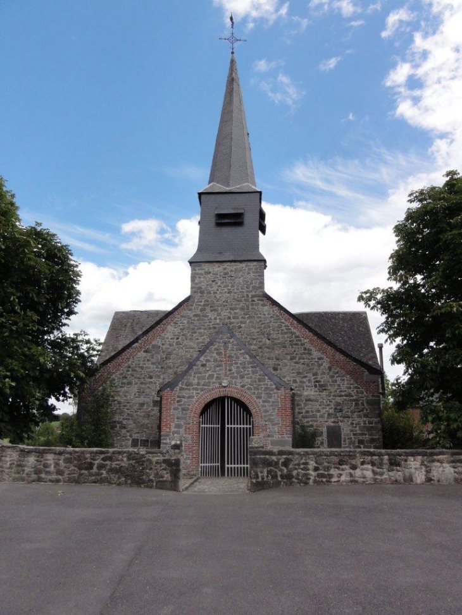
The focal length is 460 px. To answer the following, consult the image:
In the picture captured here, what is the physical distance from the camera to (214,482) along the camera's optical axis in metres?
13.1

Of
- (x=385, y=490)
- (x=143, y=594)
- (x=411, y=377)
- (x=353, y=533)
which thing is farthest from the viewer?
(x=411, y=377)

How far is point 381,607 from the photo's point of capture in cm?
443

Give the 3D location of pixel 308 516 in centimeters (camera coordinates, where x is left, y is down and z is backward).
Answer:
(-130, 350, -774)

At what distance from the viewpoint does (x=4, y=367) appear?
13.9 metres

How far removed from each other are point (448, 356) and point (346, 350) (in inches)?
301

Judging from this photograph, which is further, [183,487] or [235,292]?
[235,292]

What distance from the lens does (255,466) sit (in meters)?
10.5

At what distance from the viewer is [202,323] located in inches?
711

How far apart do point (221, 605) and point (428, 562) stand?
2.68 m

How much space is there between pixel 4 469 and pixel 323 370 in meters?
10.6

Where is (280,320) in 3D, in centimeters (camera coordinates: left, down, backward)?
(-191, 49, -1772)

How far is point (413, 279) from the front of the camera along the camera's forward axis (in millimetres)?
14469

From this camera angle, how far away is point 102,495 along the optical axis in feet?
31.6

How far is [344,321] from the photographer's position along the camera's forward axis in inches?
901

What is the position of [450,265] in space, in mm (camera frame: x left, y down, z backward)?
(-6300, -1218, -13250)

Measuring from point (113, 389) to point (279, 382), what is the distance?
6.94 meters

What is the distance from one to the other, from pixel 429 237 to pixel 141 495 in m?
11.0

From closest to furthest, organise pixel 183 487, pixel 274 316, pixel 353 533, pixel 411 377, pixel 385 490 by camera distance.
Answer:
pixel 353 533
pixel 385 490
pixel 183 487
pixel 411 377
pixel 274 316

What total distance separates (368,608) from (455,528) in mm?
3285

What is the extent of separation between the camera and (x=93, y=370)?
55.9ft

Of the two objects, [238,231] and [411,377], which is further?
[238,231]

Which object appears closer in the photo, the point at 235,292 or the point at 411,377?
the point at 411,377
